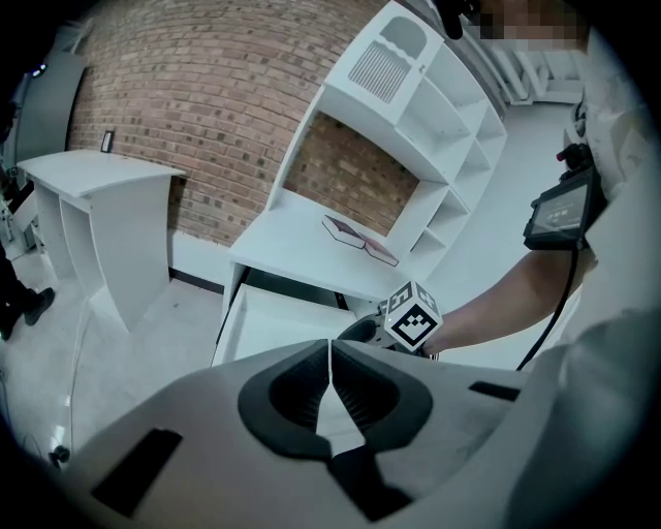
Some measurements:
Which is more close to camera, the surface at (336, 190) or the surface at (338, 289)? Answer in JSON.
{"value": "surface at (338, 289)"}
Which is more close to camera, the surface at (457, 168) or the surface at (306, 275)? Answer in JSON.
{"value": "surface at (306, 275)"}
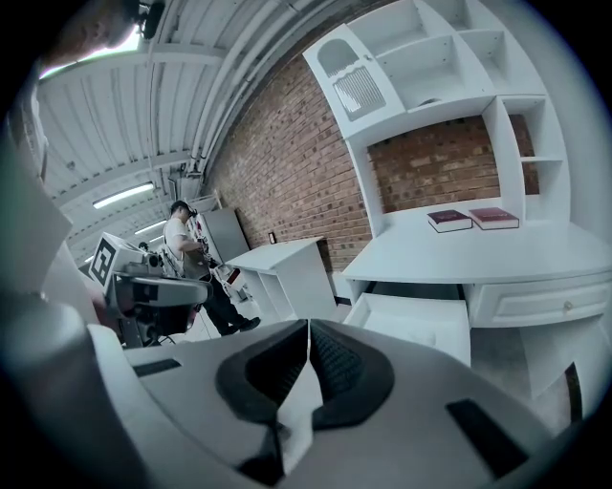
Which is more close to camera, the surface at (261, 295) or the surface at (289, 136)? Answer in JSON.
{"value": "surface at (289, 136)"}
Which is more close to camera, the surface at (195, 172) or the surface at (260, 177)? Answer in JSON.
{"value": "surface at (260, 177)"}
